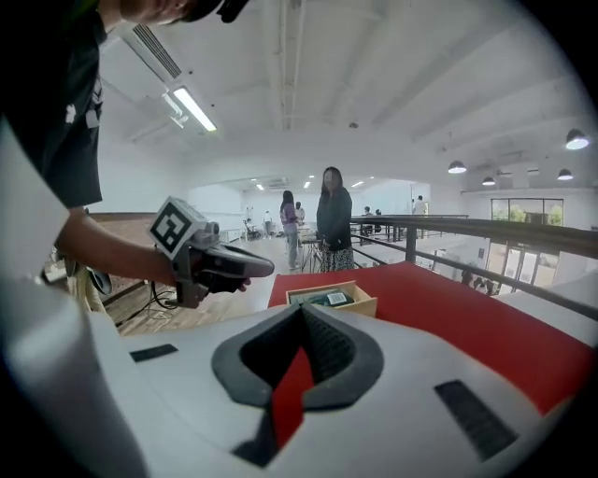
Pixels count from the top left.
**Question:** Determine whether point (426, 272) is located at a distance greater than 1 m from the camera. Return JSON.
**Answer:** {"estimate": false}

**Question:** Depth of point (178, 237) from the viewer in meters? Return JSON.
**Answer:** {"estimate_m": 0.15}

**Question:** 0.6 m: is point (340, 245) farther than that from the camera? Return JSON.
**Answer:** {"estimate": true}

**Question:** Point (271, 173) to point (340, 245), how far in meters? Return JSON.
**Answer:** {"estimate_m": 3.02}

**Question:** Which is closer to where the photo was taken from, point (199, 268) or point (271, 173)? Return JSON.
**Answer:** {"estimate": "point (199, 268)"}

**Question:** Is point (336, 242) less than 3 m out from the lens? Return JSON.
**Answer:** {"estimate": true}

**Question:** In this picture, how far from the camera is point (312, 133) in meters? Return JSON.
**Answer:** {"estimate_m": 3.37}

